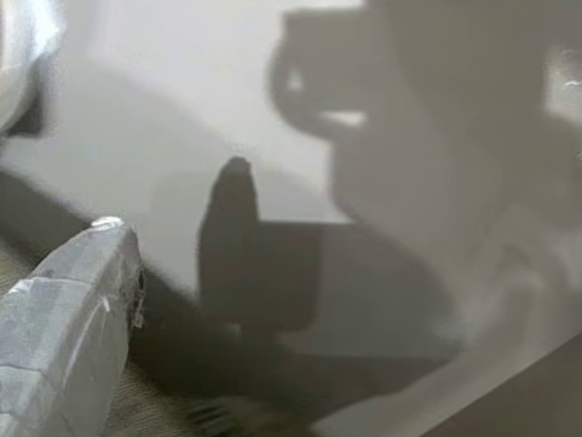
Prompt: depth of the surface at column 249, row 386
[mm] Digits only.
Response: 253

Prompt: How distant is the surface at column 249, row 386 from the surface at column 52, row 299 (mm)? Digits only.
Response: 139

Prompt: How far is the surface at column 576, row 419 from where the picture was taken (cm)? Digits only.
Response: 20.3

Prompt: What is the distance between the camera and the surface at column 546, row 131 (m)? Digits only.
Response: 0.204

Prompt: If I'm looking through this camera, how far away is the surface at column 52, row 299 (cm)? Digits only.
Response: 12.3

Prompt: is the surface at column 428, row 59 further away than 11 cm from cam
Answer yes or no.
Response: yes

